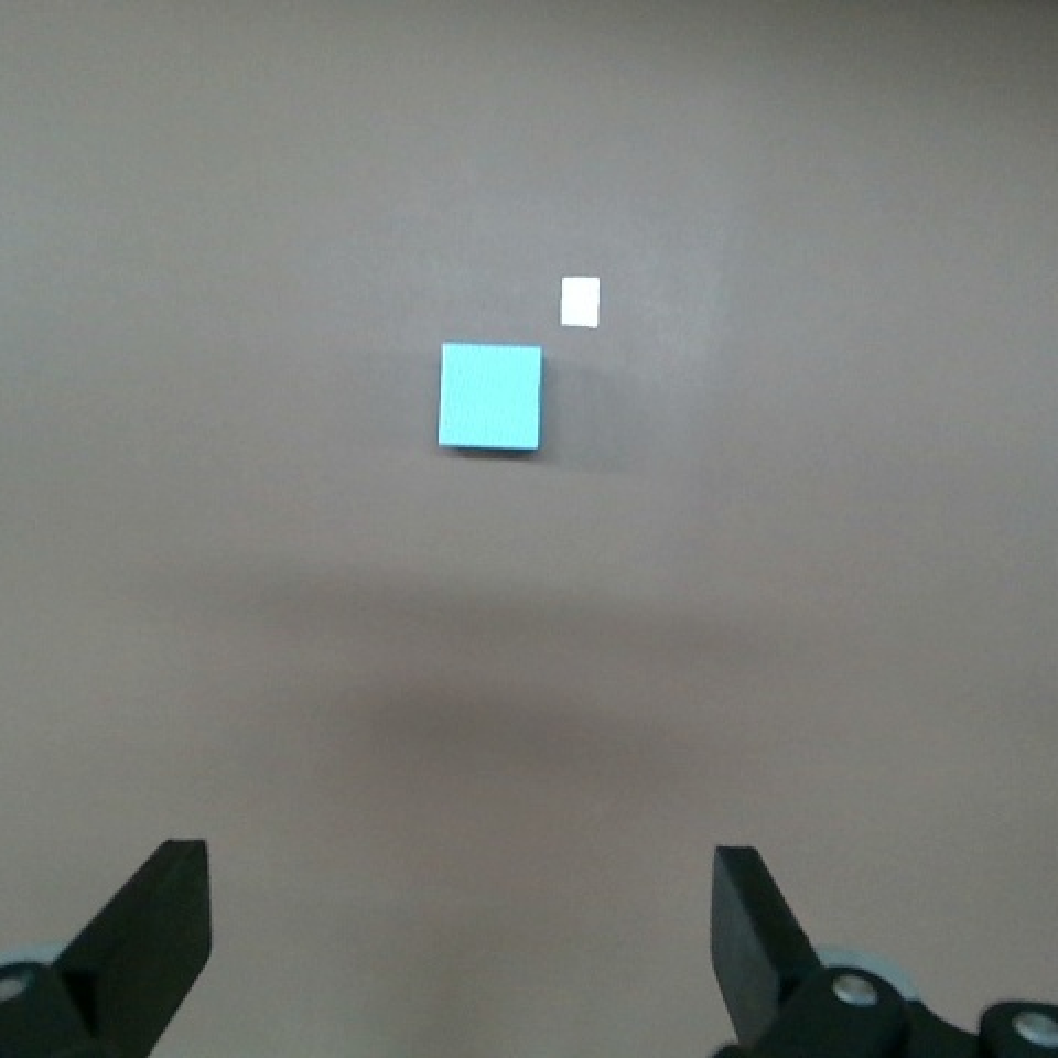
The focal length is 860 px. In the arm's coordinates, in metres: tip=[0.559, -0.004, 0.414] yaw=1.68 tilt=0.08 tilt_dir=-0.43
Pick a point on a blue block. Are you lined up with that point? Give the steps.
Blue block: at (490, 408)
Spot straight below the gripper: (530, 530)
Gap right in the picture ~ -0.022 m
Gap up in the picture ~ 0.083 m
Picture right, in the arm's axes = (cos(yaw), sin(yaw)) = (cos(1.68), sin(1.68)) = (-0.109, 0.994)
Picture up, in the arm's axes = (-sin(yaw), cos(yaw)) = (-0.994, -0.109)
Move = gap right * picture right + gap up * picture up = -0.022 * (-0.109, 0.994) + 0.083 * (-0.994, -0.109) = (-0.080, -0.031) m
Target = tip + move = (0.559, -0.004) + (-0.080, -0.031) = (0.479, -0.035) m
Length of the move = sqrt((-0.080)**2 + (-0.031)**2) = 0.086 m
Lined up (within 0.02 m)? 0.086 >= 0.02, so no
